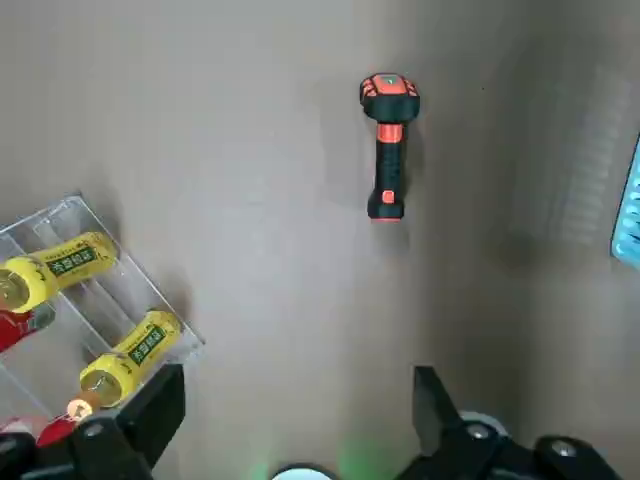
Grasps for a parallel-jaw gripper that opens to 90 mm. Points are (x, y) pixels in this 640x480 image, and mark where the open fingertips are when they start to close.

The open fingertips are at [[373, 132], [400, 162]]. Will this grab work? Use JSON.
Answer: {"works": false, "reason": "too_narrow"}

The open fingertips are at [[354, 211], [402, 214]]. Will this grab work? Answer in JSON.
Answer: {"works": false, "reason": "off_balance"}

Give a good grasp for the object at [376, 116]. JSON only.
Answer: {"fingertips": [[367, 147], [407, 147]]}

